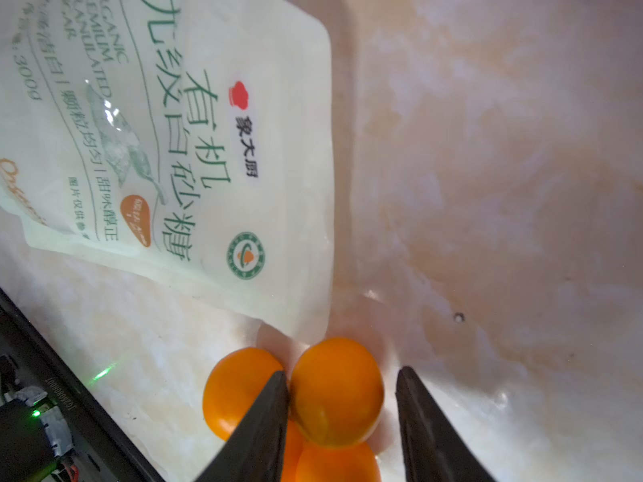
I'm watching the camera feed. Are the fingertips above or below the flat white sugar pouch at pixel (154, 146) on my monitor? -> below
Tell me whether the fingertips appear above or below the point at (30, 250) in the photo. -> below
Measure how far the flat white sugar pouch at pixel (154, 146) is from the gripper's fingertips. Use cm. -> around 12.4 centimeters
